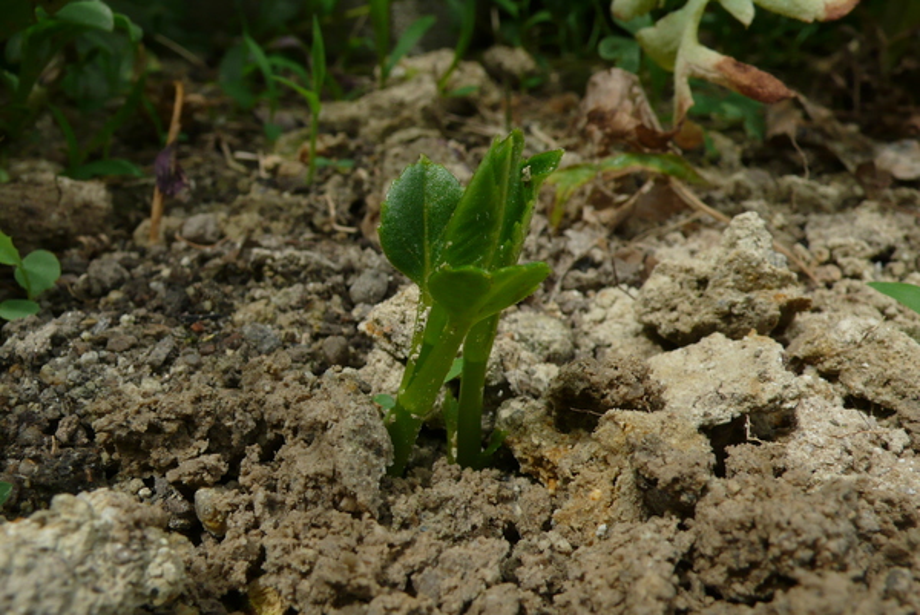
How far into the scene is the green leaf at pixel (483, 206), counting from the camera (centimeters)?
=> 23.8
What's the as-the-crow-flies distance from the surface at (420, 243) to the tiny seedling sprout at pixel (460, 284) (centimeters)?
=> 2.6
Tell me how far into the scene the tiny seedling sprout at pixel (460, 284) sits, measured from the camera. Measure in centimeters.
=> 23.1
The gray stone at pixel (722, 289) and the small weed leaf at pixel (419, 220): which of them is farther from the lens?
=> gray stone
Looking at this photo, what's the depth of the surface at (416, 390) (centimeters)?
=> 25.5
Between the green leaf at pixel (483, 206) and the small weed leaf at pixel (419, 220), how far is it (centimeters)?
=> 2.1
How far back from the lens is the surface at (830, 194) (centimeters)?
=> 36.4
